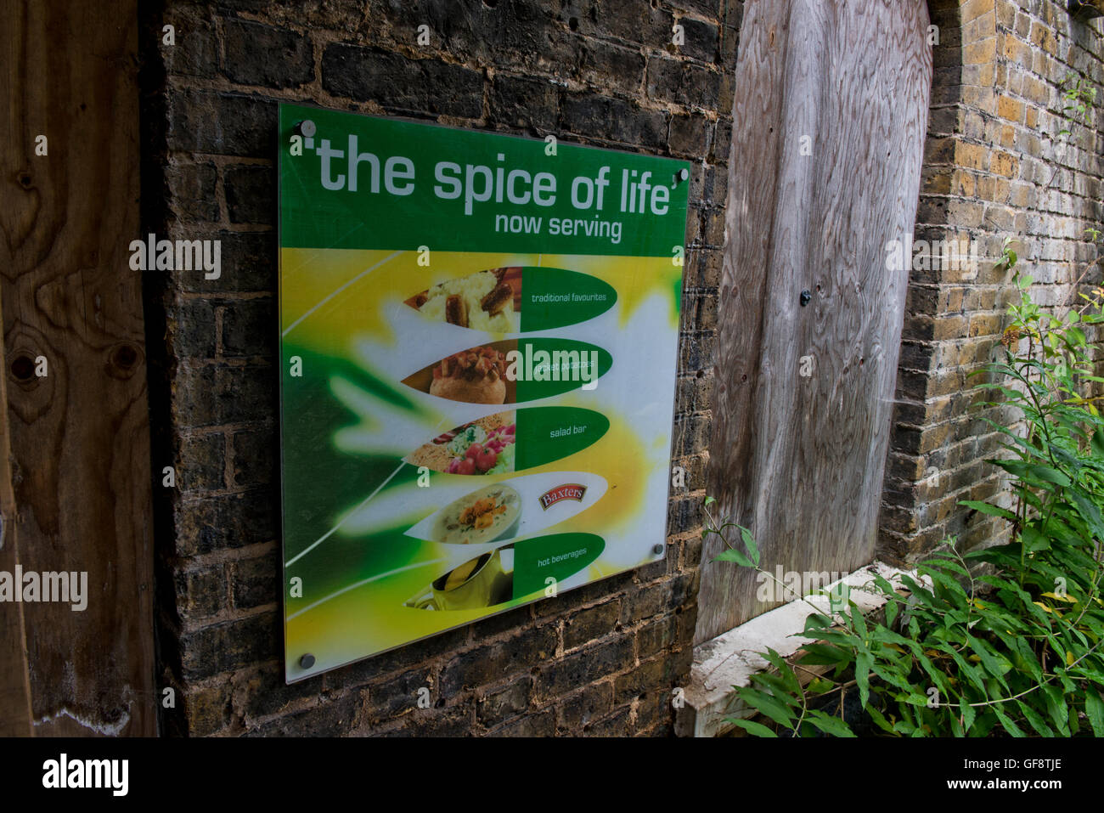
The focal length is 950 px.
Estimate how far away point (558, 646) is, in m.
1.512
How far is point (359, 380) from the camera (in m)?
1.219
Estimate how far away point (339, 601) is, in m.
1.244
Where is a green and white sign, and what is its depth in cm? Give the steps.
Position in the image: (464, 375)
Endpoints: (416, 640), (509, 136)
Size in the image = √((509 - 416)² + (640 - 136)²) = 513 px
Actual size ≈ 71.0 cm
Depth = focal length × actual size / size in the image = 950 × 71.0 / 513 = 131.5 cm
